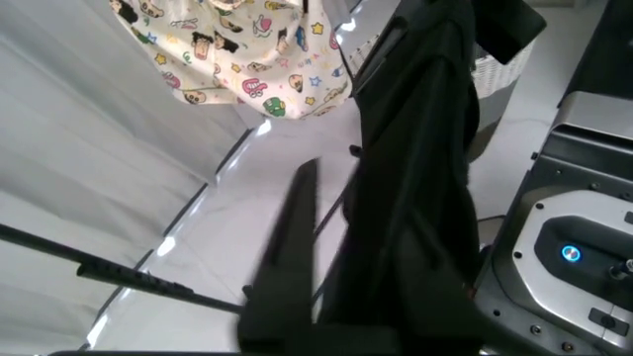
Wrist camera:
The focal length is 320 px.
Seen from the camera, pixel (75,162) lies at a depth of 1.2 m.
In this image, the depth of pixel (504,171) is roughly 1.1 m.
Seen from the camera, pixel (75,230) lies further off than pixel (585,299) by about 1.0 m.
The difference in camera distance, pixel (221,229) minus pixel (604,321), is 1.2 m.
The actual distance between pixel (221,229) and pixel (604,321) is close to 1.4 m.
